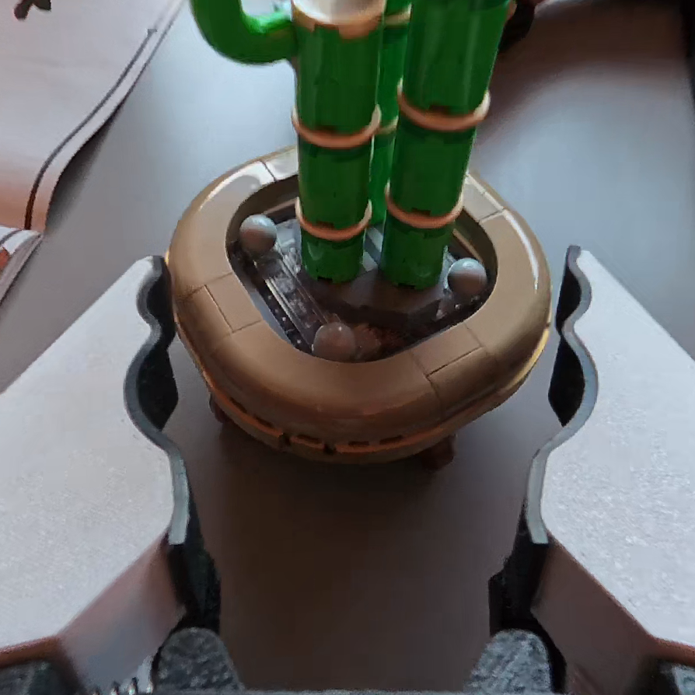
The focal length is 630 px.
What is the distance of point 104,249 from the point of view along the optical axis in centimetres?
22.7

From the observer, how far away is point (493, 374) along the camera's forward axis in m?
0.146

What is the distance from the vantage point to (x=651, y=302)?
0.222m

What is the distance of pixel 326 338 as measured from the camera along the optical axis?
147 mm

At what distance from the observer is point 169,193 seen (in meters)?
0.243

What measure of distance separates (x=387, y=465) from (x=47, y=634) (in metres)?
0.129

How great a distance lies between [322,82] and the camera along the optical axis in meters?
0.107

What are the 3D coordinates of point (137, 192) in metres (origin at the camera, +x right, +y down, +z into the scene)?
(-0.081, -0.061, 0.243)

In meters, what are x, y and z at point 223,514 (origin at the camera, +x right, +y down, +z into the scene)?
(-0.034, 0.045, 0.179)

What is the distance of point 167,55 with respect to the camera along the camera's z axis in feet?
0.952

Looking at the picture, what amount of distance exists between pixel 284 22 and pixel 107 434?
2.80 inches

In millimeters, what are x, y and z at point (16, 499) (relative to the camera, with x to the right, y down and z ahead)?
(-40, 18, 78)

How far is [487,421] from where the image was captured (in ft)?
0.641

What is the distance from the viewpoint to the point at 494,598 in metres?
0.168
